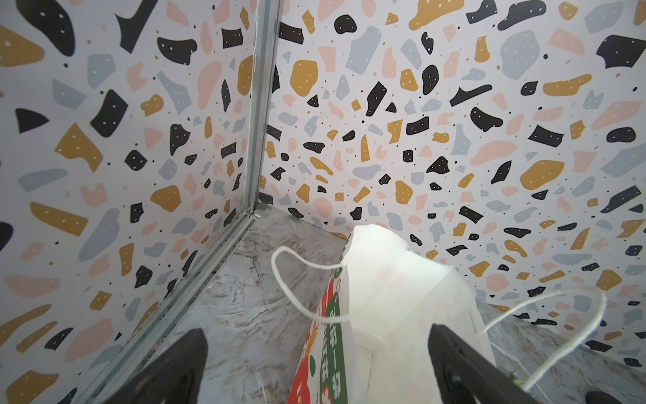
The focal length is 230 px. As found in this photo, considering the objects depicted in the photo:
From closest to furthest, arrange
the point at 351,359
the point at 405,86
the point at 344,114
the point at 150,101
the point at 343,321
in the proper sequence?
1. the point at 351,359
2. the point at 343,321
3. the point at 150,101
4. the point at 405,86
5. the point at 344,114

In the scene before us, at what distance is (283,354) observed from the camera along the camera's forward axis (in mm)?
397

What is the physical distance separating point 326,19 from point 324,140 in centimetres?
20.3

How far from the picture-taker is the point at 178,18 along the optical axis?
26.8 cm

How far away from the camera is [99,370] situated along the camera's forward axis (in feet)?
1.15

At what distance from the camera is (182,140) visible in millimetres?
346

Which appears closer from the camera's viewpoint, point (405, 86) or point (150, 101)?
point (150, 101)

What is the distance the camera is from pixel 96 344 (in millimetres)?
326

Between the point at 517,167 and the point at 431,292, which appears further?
the point at 517,167

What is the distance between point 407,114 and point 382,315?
352 mm

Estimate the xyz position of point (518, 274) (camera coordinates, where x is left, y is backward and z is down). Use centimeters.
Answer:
(-50.6, -57.3, 14.5)

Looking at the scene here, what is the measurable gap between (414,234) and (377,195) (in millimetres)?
143

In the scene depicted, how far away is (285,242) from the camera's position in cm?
56.9

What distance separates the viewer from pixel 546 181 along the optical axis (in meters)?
0.44

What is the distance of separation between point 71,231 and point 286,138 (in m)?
0.40

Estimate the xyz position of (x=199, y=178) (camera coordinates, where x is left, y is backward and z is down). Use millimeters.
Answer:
(221, -415, -60)

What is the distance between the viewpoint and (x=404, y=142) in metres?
0.47
